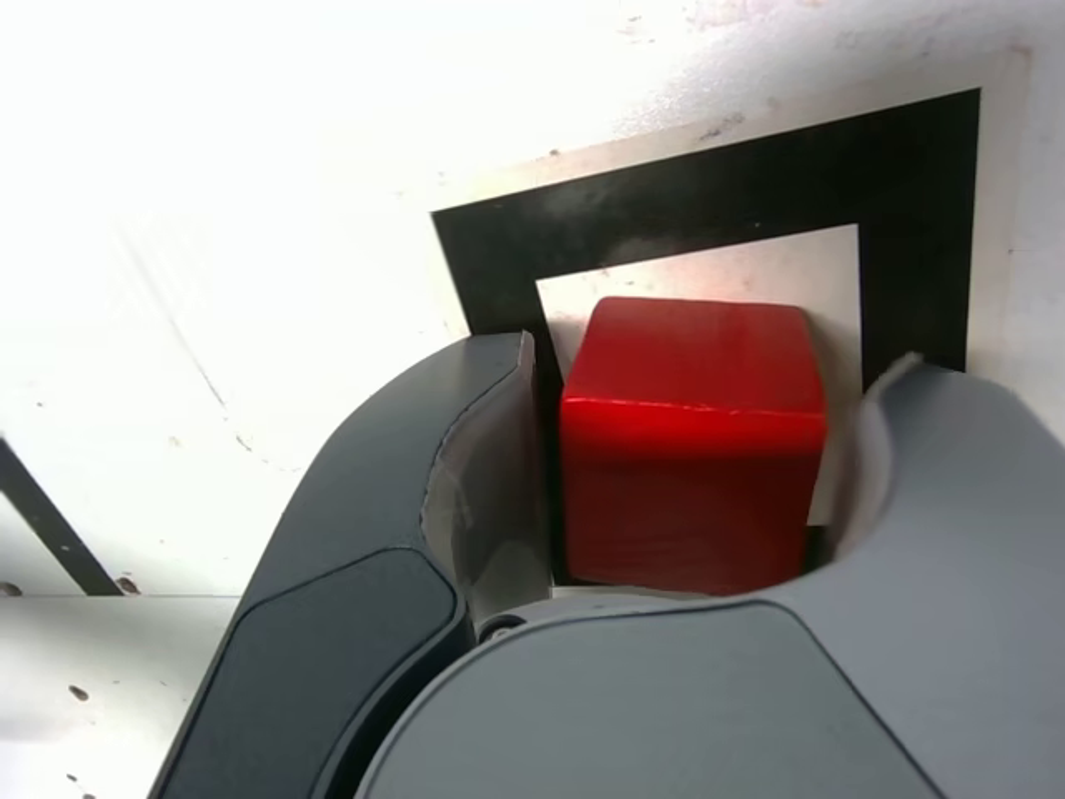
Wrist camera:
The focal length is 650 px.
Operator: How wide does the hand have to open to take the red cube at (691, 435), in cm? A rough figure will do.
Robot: ~4 cm
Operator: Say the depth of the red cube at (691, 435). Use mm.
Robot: ~100 mm
